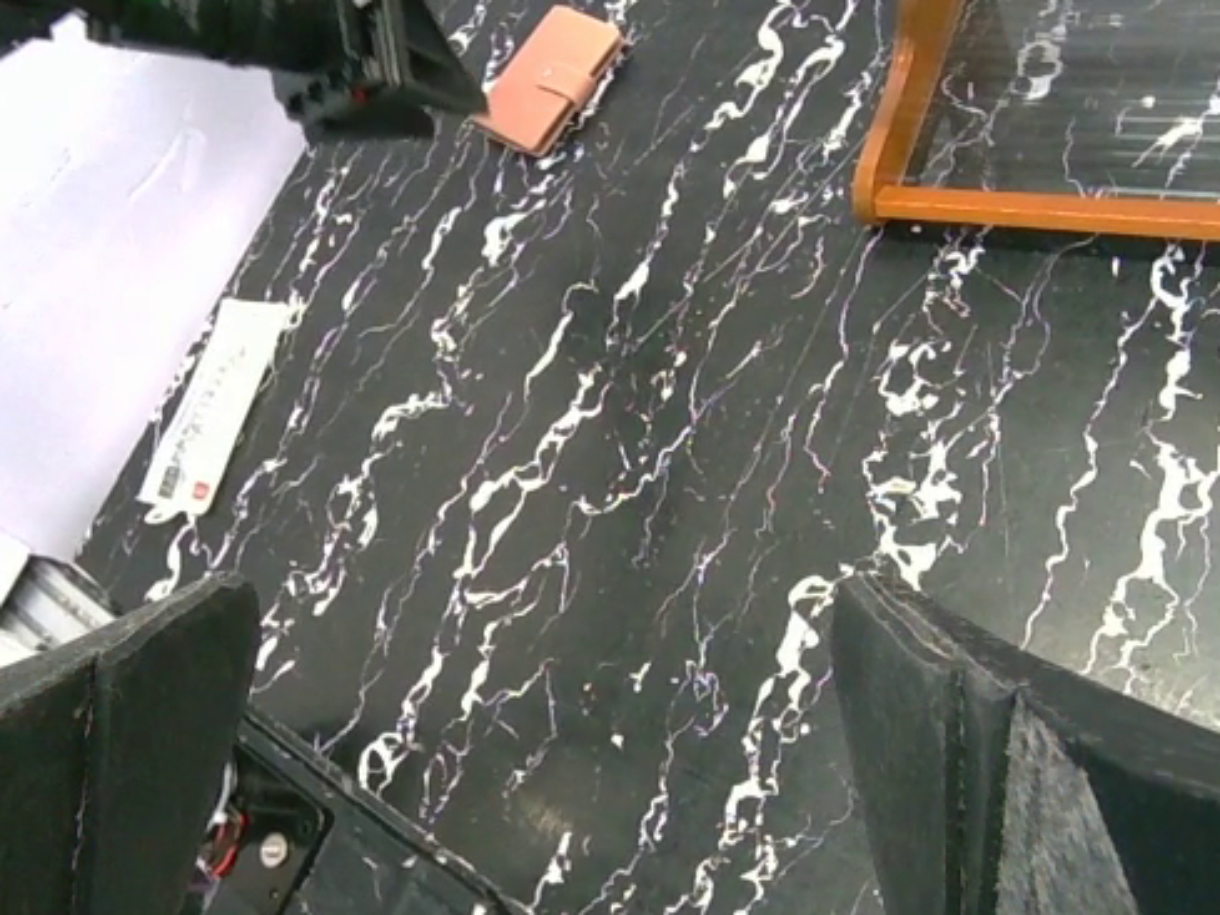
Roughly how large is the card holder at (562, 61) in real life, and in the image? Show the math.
True size ≈ 10.9 cm
Edges: (504, 144), (593, 17)
Apparent size = sqrt((593 - 504)^2 + (144 - 17)^2) = 155 px
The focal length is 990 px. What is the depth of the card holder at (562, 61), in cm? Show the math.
Distance = focal length * true size / apparent size = 990 * 10.9 / 155 = 69.6 cm
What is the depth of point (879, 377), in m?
0.508
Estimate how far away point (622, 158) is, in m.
0.649
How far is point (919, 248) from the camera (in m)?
0.523
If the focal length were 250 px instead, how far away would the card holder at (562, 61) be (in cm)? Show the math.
Distance = focal length * true size / apparent size = 250 * 10.9 / 155 = 17.6 cm
